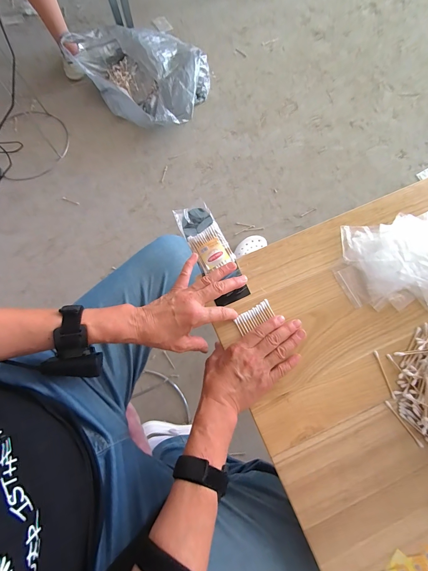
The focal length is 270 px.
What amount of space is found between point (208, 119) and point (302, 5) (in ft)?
2.667

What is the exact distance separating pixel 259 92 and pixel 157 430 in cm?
141.1

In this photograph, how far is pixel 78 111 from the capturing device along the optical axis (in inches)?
46.35

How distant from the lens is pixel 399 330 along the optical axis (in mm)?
421

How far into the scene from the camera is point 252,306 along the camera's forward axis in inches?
17.05

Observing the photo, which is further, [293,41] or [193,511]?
[293,41]

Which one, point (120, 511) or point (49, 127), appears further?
point (49, 127)

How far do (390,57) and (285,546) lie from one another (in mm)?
1812

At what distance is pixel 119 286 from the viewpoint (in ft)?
1.500

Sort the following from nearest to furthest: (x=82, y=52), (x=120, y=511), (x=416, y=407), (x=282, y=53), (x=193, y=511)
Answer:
(x=193, y=511), (x=120, y=511), (x=416, y=407), (x=82, y=52), (x=282, y=53)

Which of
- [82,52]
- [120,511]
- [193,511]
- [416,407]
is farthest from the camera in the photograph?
[82,52]

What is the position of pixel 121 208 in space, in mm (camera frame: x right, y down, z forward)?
(-369, -305, 1055)

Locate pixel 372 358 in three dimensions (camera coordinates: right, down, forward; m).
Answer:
(0.245, 0.113, 0.410)

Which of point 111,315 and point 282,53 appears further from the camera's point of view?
point 282,53

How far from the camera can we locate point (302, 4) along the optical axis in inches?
51.19

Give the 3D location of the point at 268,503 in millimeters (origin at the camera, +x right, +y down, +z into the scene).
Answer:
(86, 347, 422)

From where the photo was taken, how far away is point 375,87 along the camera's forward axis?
119.6 centimetres

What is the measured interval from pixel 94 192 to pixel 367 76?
132.3 centimetres

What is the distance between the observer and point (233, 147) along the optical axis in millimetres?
1126

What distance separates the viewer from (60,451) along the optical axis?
30.3cm

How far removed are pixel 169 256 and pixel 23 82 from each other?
1325mm

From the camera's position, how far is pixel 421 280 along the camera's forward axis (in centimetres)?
42.5

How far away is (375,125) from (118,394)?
141.1 centimetres
